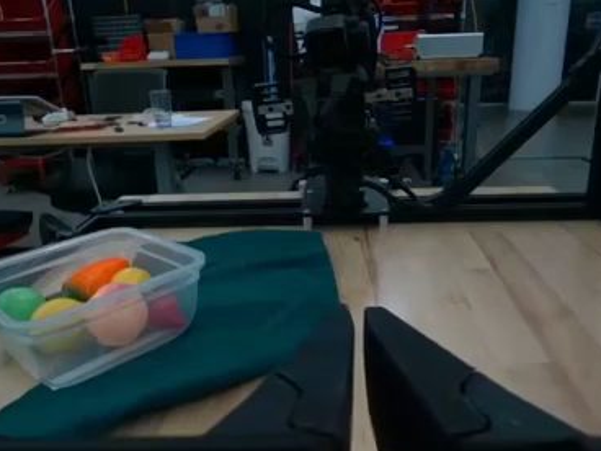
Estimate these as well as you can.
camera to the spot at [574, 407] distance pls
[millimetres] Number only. 375
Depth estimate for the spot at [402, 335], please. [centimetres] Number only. 8.8
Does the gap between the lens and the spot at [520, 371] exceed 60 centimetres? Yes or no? no
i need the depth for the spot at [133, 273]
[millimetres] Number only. 515
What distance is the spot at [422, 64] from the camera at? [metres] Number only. 2.744
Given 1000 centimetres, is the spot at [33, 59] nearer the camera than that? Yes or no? yes
